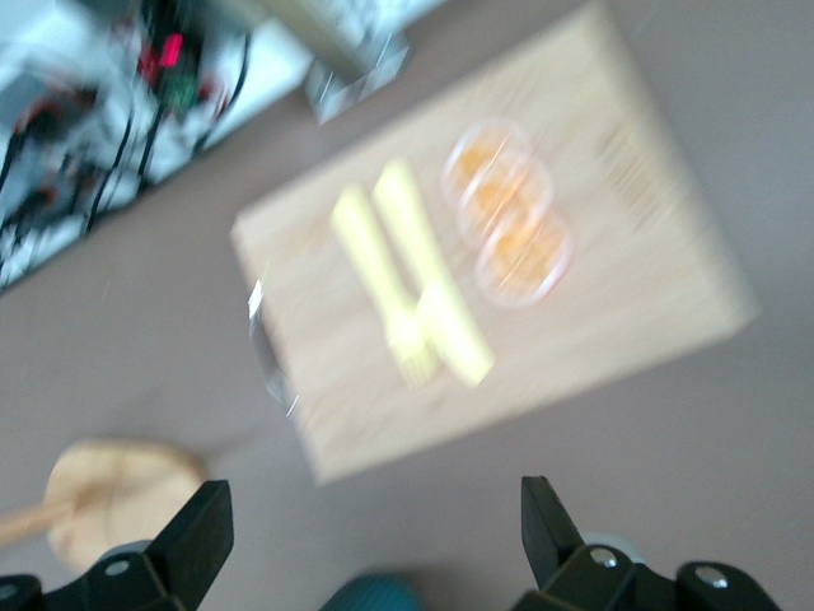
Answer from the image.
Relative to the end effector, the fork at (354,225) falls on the left.
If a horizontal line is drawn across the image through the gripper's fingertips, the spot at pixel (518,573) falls below it.
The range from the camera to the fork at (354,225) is 41.4 cm.
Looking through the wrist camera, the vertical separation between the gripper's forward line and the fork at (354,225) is 9.8 cm up.
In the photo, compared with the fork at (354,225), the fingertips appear lower.
